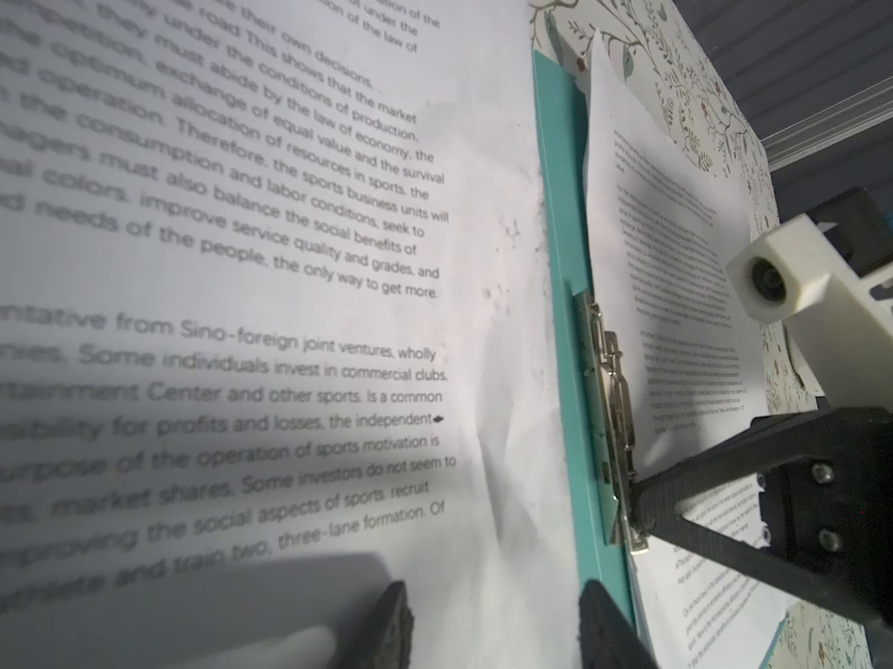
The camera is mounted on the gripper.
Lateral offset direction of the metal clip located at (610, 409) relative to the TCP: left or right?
right
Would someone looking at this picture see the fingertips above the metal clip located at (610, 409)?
no
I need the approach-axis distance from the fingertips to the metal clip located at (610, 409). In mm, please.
81 millimetres
